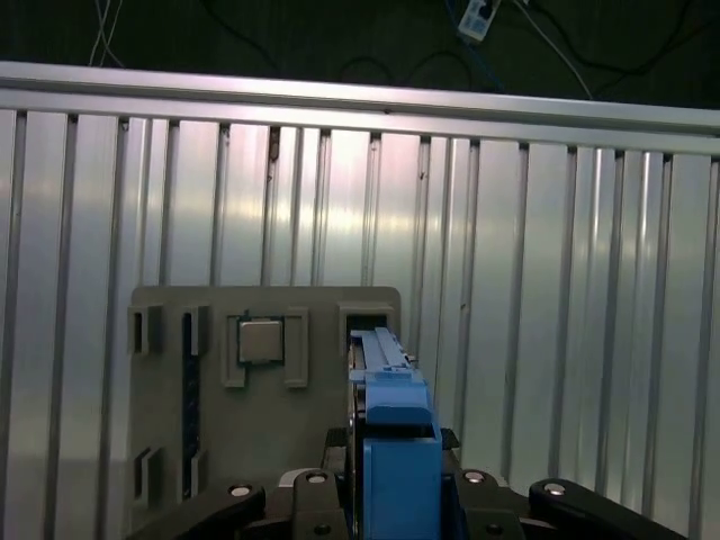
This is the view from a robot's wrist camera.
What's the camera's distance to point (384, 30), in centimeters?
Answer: Roughly 119.2 centimeters
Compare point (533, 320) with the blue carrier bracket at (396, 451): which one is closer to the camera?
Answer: The blue carrier bracket at (396, 451)
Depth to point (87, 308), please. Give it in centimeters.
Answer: Roughly 34.8 centimeters
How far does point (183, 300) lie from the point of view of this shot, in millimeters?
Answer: Roughly 340 millimeters
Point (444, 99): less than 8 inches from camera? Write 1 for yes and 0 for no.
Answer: 0
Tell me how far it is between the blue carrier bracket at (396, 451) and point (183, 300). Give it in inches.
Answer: Roughly 10.4 inches
